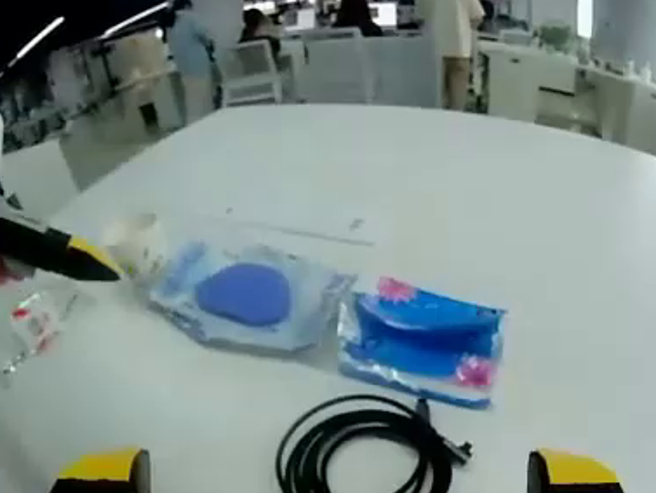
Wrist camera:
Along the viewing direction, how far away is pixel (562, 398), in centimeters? ~23.5 centimeters
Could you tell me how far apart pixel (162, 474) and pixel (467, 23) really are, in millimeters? ~2810 millimeters
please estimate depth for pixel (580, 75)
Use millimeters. ~4218 millimeters
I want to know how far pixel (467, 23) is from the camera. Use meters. ~2.116 meters
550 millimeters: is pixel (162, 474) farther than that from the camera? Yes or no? No
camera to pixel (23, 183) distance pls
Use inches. ~60.1 inches
